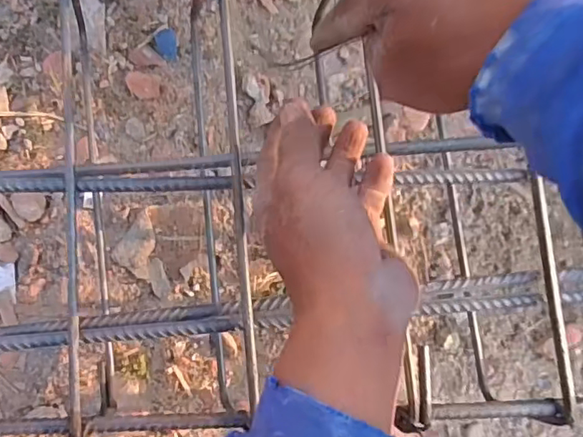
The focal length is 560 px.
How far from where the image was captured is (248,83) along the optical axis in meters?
0.555

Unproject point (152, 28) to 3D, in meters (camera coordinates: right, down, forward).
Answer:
(-0.141, -0.188, 0.546)

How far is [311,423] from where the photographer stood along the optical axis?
0.791 feet

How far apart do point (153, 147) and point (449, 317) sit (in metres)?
0.345

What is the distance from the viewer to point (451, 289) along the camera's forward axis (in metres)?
0.599

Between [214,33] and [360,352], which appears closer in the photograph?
[360,352]

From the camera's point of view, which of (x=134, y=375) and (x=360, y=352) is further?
(x=134, y=375)

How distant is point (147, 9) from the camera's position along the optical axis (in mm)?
543

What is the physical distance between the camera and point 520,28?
0.226 metres

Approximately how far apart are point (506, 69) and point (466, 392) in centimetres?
44.0

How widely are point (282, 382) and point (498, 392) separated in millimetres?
420

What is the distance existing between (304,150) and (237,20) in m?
0.340

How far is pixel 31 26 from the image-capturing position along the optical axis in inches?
20.25

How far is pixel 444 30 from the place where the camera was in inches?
9.69

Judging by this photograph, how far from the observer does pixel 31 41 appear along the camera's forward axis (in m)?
0.513

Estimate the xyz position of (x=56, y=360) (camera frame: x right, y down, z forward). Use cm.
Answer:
(-22.7, 13.6, 50.4)

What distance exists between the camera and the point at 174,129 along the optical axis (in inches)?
21.55

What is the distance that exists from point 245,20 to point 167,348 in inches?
13.35

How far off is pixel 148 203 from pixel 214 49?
0.169 metres

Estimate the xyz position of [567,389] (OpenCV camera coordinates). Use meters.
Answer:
(0.176, 0.112, 0.393)
